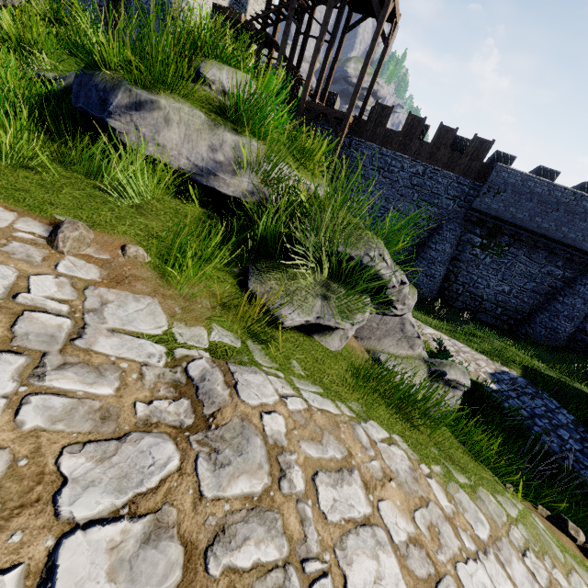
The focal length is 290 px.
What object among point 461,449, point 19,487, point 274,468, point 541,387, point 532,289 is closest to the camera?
point 19,487

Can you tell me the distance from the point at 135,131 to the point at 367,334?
415 centimetres

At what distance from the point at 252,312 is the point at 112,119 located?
257 centimetres

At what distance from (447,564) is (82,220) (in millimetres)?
3561

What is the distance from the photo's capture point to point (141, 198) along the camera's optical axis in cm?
319

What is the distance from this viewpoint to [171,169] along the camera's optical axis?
3.32 meters

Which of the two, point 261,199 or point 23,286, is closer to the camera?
point 23,286

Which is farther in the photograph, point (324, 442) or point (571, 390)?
point (571, 390)

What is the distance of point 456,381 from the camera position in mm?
4781

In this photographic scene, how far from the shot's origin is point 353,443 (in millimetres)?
2004

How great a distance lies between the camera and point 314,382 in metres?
2.62

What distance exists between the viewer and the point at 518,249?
1820 centimetres

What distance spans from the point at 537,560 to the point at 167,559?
300cm

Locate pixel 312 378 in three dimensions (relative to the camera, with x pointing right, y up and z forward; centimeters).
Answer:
(17, -78, 271)

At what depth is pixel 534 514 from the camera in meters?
3.20

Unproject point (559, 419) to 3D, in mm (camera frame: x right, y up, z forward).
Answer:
(8156, -3859, 9047)

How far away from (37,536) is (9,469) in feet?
0.86

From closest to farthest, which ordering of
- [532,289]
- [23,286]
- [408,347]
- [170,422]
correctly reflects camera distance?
[170,422]
[23,286]
[408,347]
[532,289]

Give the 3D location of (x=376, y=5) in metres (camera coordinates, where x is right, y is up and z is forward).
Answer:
(4.26, 14.92, 15.23)

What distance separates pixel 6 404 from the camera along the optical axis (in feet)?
4.05

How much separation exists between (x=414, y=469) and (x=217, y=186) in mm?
3529

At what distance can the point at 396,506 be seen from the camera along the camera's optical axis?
5.99ft

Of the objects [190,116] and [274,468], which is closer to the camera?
[274,468]
